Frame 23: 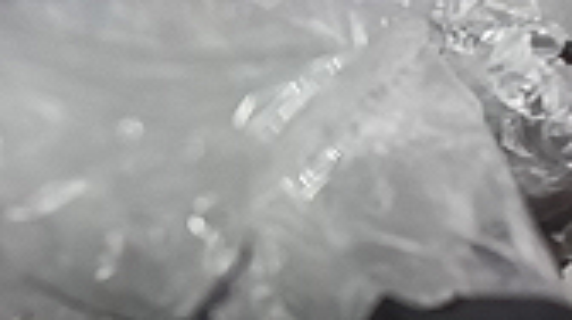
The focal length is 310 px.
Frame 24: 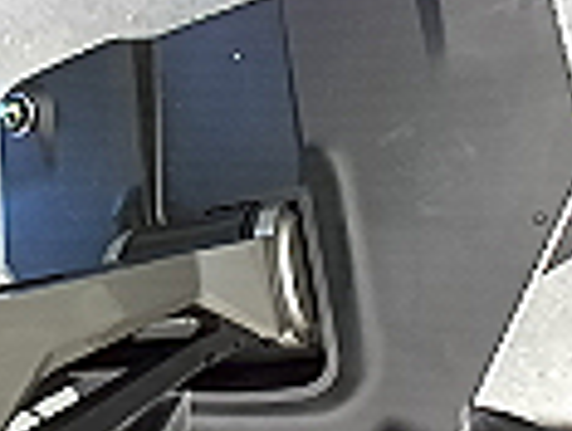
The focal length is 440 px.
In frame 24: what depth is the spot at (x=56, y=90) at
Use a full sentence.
Measured from the camera, the spot at (x=56, y=90) is 55.0 cm away.
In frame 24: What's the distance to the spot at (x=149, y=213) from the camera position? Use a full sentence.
The distance from the camera to the spot at (x=149, y=213) is 49.3 cm.
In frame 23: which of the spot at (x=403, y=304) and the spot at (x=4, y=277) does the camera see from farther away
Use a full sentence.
Between the spot at (x=403, y=304) and the spot at (x=4, y=277), the one lying at greater depth is the spot at (x=4, y=277).
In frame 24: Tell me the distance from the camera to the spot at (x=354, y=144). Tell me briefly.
The scene depth at the spot at (x=354, y=144) is 40.1 cm.
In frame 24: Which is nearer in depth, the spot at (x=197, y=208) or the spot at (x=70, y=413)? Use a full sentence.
Of the spot at (x=70, y=413) and the spot at (x=197, y=208), the one nearer the lens is the spot at (x=70, y=413).
